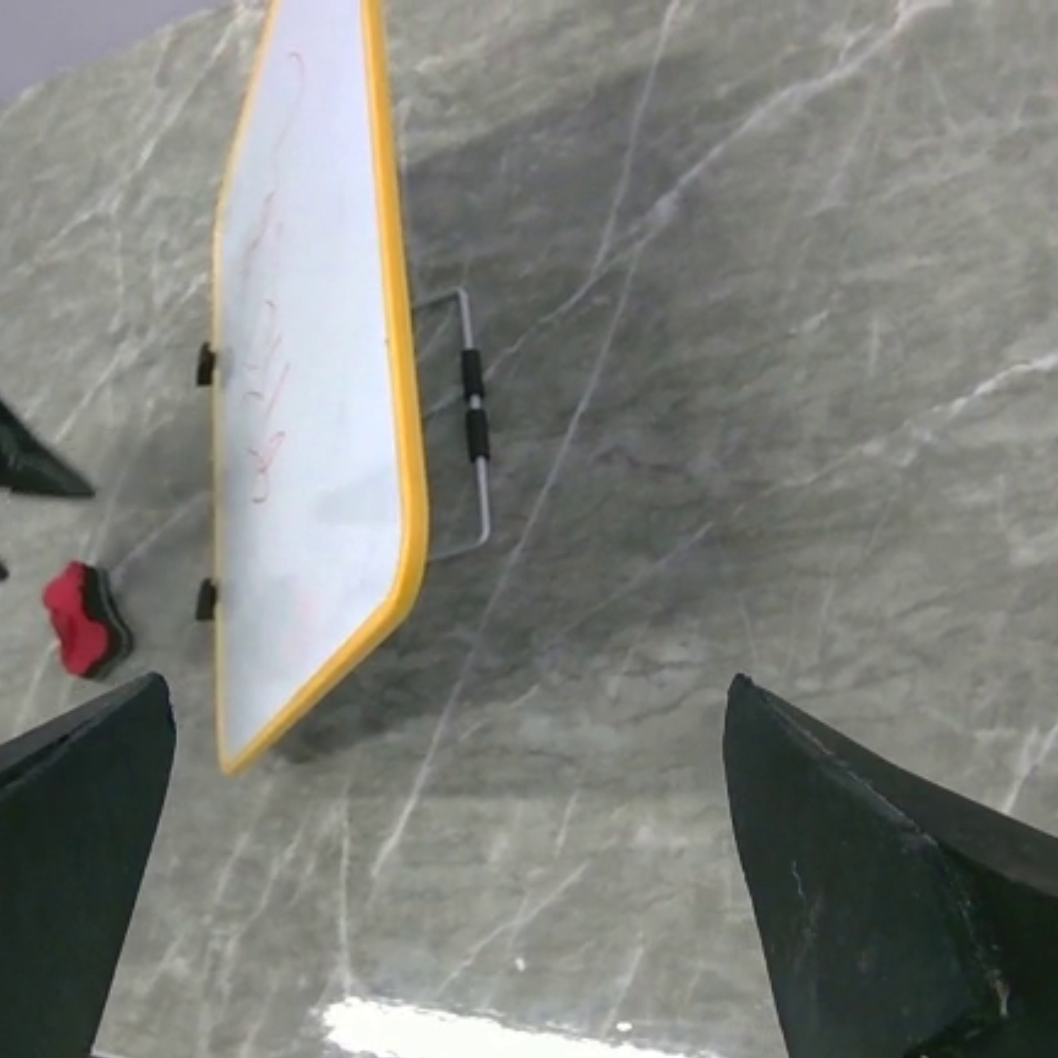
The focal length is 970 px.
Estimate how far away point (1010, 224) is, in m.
0.395
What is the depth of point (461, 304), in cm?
51.7
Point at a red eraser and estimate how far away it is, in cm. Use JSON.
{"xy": [91, 630], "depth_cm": 55.5}
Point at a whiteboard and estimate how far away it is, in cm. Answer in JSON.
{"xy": [319, 451], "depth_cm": 33.7}
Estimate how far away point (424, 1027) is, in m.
0.423
